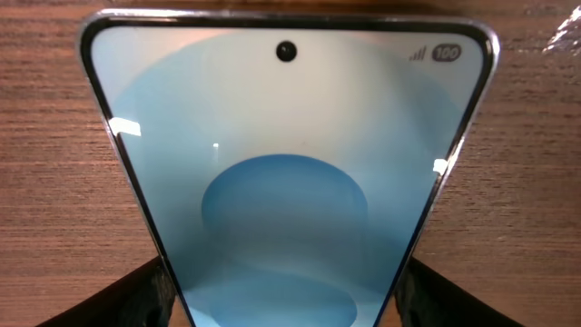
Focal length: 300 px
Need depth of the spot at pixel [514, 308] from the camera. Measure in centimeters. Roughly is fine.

12 centimeters

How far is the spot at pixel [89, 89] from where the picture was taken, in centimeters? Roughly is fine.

6 centimeters

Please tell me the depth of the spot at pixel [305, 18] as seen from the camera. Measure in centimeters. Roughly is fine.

5 centimeters

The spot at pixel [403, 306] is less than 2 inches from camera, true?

nope

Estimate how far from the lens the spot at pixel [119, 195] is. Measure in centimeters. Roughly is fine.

8 centimeters

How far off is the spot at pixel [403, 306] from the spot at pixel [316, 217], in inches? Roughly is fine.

2 inches

